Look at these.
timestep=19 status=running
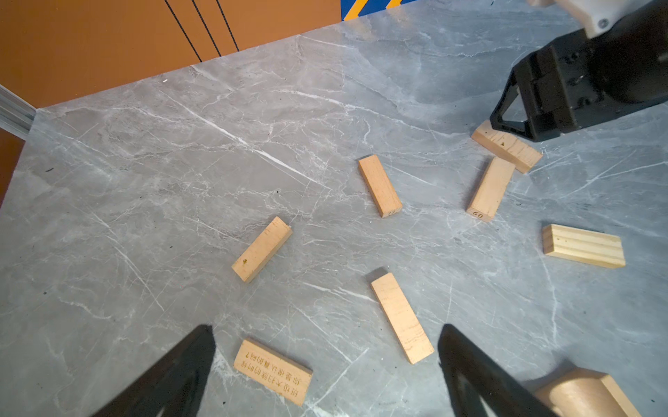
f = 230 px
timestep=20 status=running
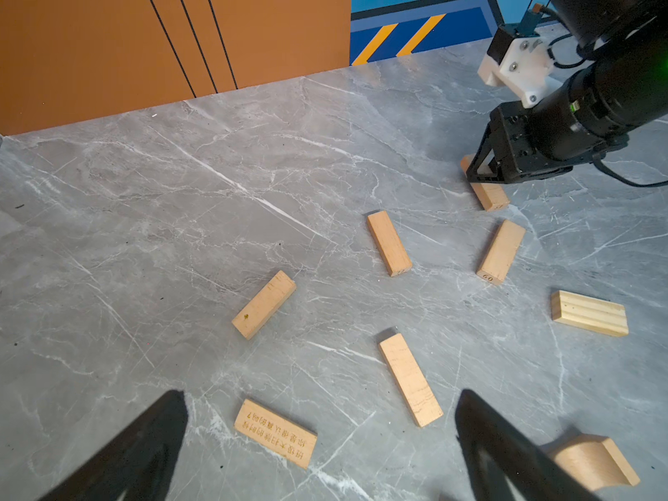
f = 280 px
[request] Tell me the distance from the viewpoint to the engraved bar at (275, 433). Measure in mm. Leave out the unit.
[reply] 255
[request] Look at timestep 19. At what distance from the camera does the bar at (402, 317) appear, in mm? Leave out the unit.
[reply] 228
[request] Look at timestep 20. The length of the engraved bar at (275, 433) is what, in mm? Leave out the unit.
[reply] 75
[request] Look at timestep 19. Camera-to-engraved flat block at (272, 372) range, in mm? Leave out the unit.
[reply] 222
